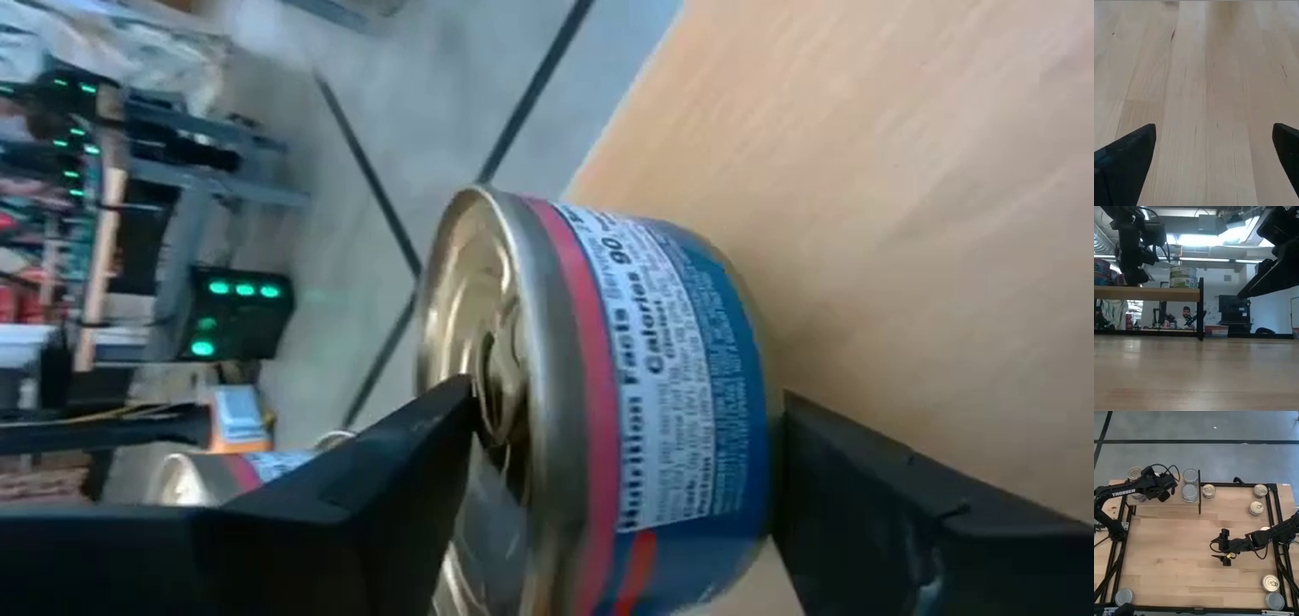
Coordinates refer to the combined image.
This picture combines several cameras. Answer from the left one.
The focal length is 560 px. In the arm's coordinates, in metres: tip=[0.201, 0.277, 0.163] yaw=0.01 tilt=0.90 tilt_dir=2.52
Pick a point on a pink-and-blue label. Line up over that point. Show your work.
Pink-and-blue label: at (633, 394)
Going straight down, the gripper lands at: (602, 410)
Error right in the image ≈ 0.023 m
Error up in the image ≈ 0.003 m
Image right, in the arm's axes = (cos(yaw), sin(yaw)) = (cos(0.01), sin(0.01)) = (1.000, 0.010)
Image up, in the arm's axes = (-sin(yaw), cos(yaw)) = (-0.010, 1.000)
Move = error right * image right + error up * image up = 0.023 * (1.000, 0.010) + 0.003 * (-0.010, 1.000) = (0.023, 0.003) m
Goal = tip + move = (0.201, 0.277) + (0.023, 0.003) = (0.224, 0.280) m
Distance to move = sqrt(0.023^2 + 0.003^2) = 0.023 m
Lined up already (within 0.02 m)? 0.023 >= 0.02, so no
